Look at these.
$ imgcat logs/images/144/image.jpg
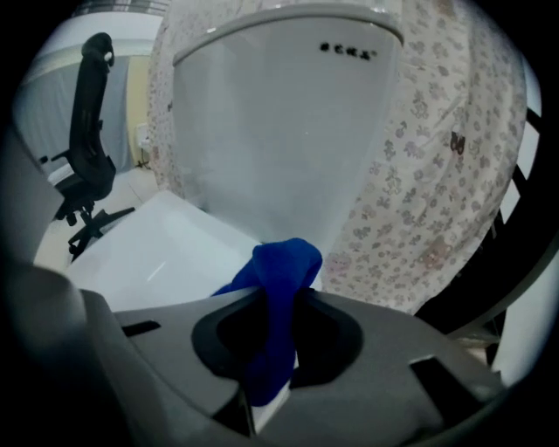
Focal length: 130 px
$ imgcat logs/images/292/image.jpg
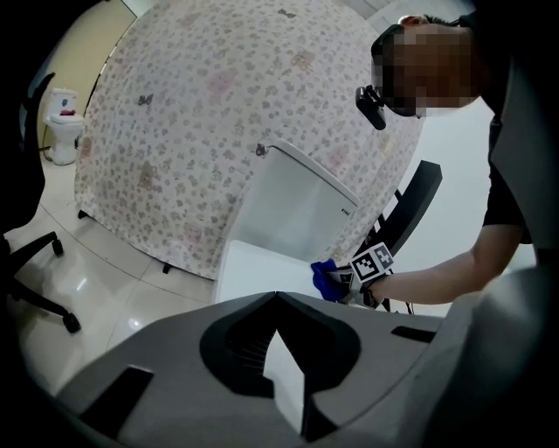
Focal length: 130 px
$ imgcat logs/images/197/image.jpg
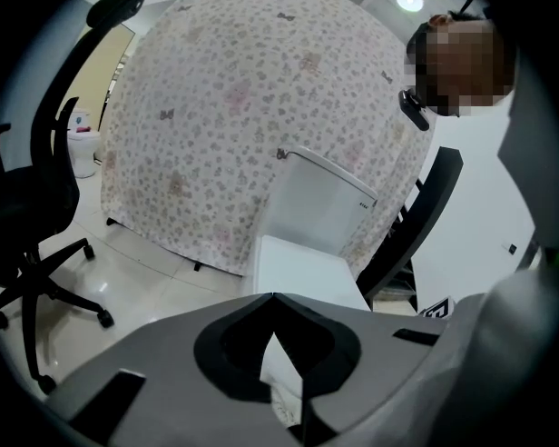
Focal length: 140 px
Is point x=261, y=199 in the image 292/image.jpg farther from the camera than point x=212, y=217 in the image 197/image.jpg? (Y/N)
N
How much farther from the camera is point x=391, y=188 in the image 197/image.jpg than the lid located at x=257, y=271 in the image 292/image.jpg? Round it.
0.40 m
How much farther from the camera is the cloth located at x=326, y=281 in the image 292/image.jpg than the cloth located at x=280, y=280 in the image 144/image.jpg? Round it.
0.29 m
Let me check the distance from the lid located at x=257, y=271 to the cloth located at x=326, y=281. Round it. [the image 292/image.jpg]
Approximately 0.22 m
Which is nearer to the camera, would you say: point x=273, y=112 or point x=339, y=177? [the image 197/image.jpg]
Point x=339, y=177
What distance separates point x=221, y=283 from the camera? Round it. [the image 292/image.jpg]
Approximately 0.23 m
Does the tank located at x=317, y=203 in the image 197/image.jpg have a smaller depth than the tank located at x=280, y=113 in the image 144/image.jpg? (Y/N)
N
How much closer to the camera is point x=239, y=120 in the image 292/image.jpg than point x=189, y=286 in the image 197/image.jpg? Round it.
0.15 m
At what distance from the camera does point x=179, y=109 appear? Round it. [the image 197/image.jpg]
Approximately 0.41 m
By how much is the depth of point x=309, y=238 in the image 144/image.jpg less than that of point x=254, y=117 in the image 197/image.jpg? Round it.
0.28 m
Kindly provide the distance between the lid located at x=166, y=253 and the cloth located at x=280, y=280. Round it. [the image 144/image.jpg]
Approximately 0.17 m
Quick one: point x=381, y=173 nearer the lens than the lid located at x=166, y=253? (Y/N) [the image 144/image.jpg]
N
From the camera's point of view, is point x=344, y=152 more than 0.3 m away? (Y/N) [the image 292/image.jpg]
Y
